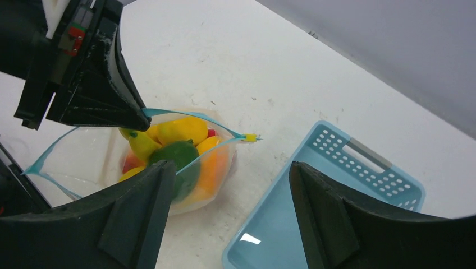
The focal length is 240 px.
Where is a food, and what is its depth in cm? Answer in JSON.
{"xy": [184, 129], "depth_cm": 34.7}
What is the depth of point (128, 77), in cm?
22.0
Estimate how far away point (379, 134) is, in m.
0.538
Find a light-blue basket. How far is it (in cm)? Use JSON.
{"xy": [265, 246], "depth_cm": 40.8}
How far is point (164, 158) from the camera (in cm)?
29.8
